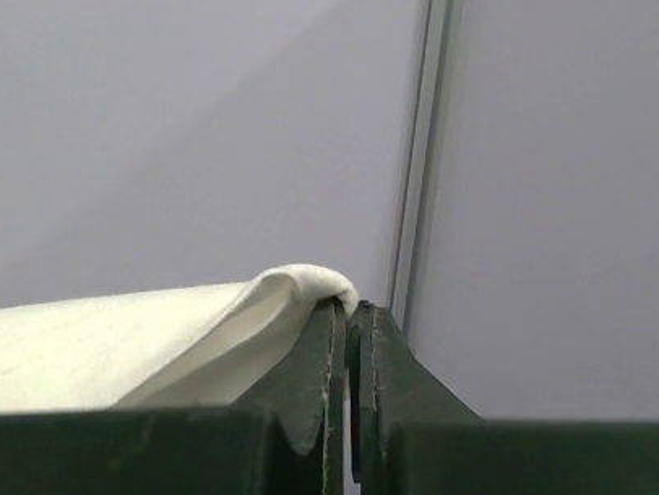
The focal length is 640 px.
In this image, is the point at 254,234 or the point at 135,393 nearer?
the point at 135,393

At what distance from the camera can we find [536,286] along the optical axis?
51.6 centimetres

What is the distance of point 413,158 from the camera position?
0.648m

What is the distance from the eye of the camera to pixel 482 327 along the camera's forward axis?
1.916 ft

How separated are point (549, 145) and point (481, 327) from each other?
18.2cm

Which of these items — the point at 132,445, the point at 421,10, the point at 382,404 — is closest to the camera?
the point at 132,445

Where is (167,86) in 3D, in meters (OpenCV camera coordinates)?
(-0.142, -0.142, 0.571)

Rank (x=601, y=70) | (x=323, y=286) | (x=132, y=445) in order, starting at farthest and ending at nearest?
(x=601, y=70) > (x=323, y=286) > (x=132, y=445)

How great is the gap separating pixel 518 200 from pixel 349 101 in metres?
0.199

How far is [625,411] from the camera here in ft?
1.421

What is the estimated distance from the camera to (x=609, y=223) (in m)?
0.443

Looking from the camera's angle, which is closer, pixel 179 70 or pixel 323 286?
pixel 323 286

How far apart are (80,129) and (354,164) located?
0.842 ft

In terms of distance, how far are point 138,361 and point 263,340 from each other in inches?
1.44

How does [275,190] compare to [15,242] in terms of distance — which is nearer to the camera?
[15,242]

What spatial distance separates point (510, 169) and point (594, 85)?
0.112 metres

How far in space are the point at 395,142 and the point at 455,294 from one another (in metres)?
0.168

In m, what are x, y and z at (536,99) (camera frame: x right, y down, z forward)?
(0.171, -0.122, 0.513)

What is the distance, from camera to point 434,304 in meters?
0.660

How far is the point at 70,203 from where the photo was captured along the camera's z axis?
572 mm

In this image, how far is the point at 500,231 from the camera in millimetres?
558

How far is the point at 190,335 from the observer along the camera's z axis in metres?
0.167

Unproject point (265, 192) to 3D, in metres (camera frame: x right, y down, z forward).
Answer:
(-0.062, -0.054, 0.626)
